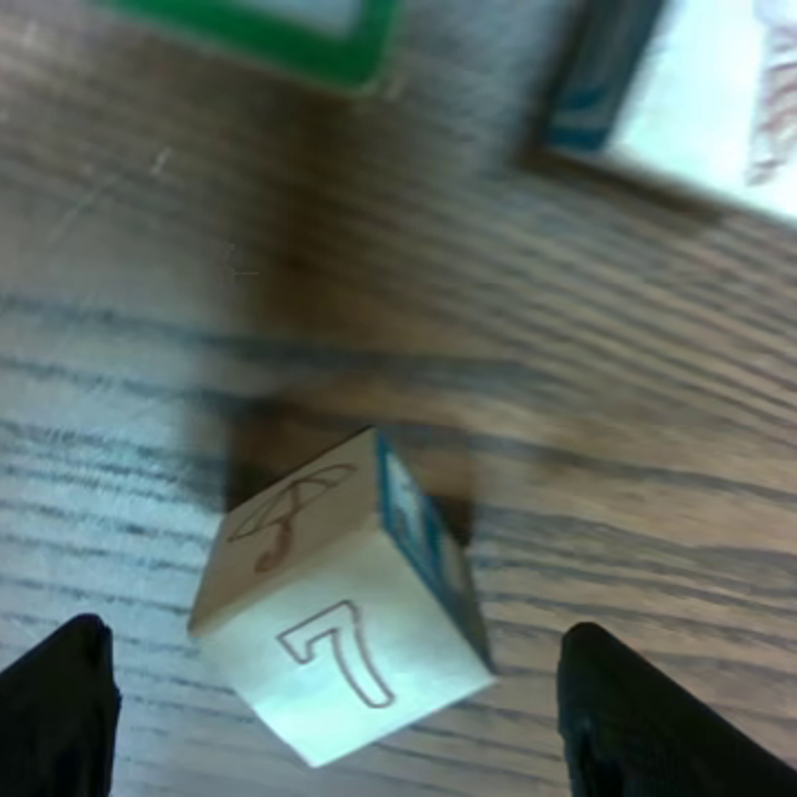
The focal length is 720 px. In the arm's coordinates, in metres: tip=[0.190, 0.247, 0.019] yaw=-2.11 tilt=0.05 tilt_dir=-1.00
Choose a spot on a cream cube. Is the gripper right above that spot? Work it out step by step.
Cream cube: pixel (333, 623)
Going straight down, the gripper lands at: (353, 659)
Error right in the picture ≈ -0.003 m
Error up in the picture ≈ 0.007 m
Picture right, in the arm's axes = (cos(yaw), sin(yaw)) = (cos(-2.11), sin(-2.11)) = (-0.513, -0.858)
Picture up, in the arm's axes = (-sin(yaw), cos(yaw)) = (0.858, -0.513)
Move = error right × picture right + error up × picture up = -0.003 × (-0.513, -0.858) + 0.007 × (0.858, -0.513) = (0.008, -0.001) m
New position = tip + move = (0.190, 0.247) + (0.008, -0.001) = (0.198, 0.246) m
Length of the move = √(0.008² + (-0.001)²) = 0.008 m
Lined up (within 0.02 m)? 0.008 < 0.02, so yes
